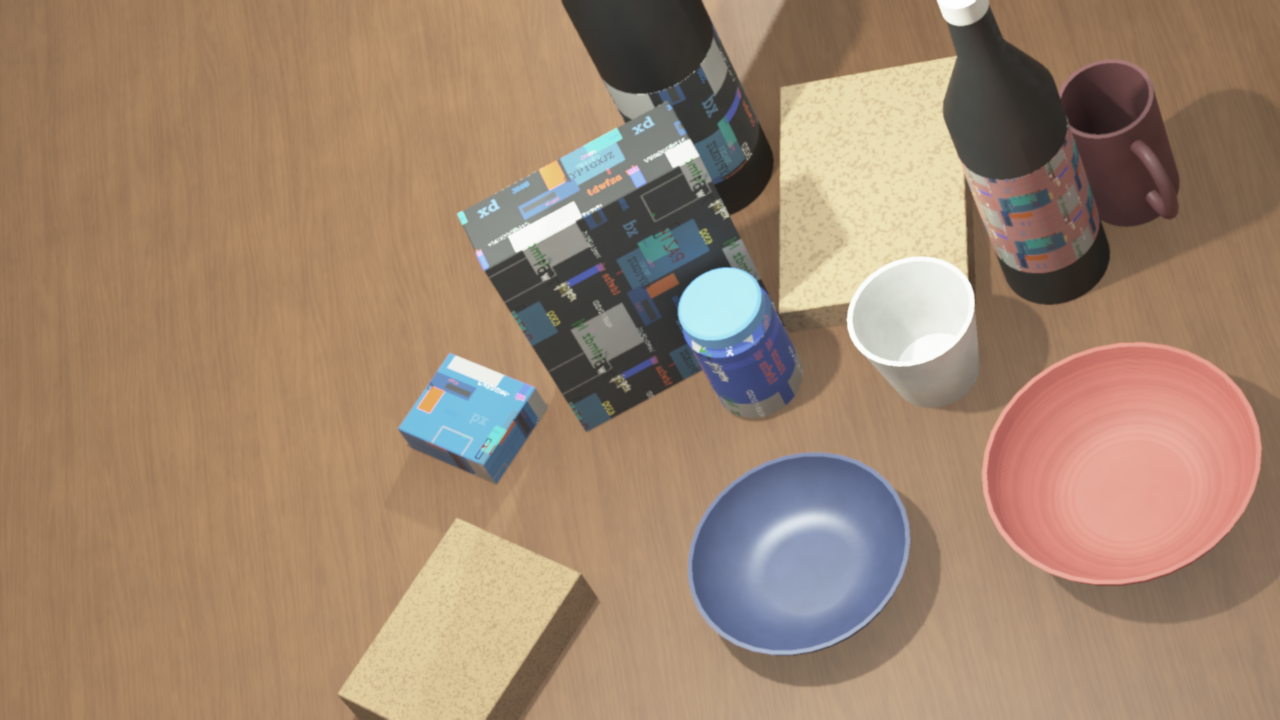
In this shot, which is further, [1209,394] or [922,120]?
[922,120]

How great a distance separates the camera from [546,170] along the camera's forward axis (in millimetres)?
2014

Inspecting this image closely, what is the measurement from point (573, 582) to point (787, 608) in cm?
14.7

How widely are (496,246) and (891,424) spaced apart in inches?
12.02

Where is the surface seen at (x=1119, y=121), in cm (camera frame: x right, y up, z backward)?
(33.6, 16.7, -210.1)

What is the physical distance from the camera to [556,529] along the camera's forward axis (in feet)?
6.929

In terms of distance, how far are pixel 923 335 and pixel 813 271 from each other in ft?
0.308

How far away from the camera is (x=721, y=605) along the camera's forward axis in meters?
2.014

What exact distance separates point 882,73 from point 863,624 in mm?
462

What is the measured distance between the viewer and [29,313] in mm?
2386

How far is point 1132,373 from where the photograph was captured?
2.001 meters

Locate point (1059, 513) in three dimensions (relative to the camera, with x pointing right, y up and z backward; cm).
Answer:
(27.8, -10.2, -198.5)

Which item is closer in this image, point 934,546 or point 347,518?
point 934,546

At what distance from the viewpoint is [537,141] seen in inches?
91.14

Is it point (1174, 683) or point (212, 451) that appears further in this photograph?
point (212, 451)

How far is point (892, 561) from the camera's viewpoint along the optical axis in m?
1.993

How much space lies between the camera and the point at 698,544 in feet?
6.657
